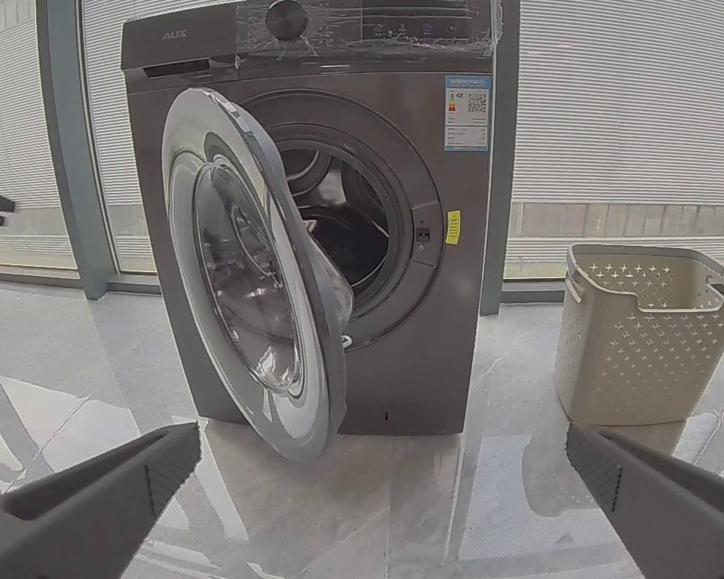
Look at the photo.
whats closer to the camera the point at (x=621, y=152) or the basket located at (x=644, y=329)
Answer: The basket located at (x=644, y=329) is closer.
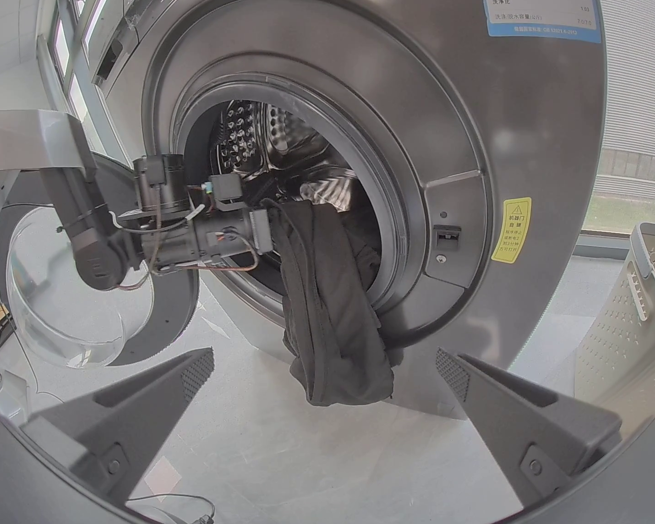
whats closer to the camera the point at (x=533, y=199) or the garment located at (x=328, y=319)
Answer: The point at (x=533, y=199) is closer.
